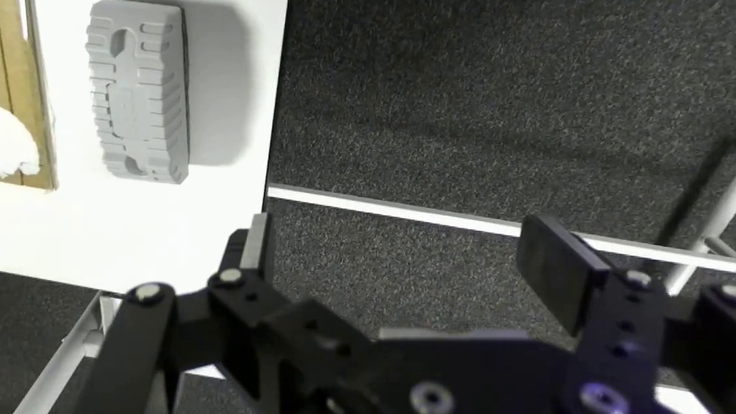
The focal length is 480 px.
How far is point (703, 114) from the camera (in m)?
1.10
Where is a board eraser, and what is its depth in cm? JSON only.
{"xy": [134, 31], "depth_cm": 30.5}
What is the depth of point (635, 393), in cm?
7.8
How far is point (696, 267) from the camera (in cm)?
126.9
